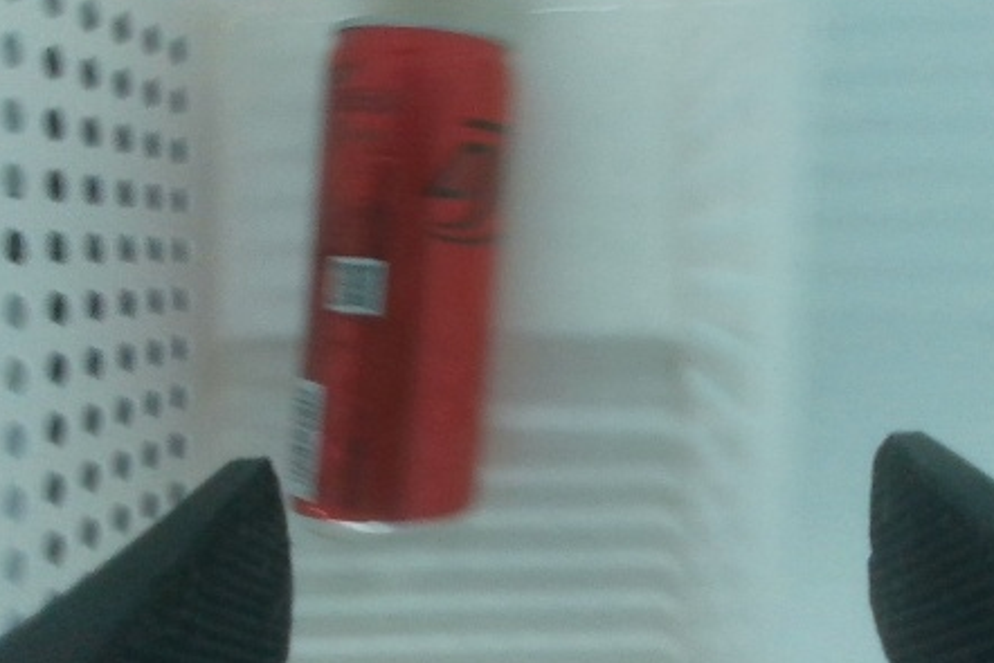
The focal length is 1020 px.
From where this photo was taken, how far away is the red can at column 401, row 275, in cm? 26.1 centimeters
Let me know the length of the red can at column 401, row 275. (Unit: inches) 5.0 inches
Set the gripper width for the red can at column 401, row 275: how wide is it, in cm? 4.9 centimeters
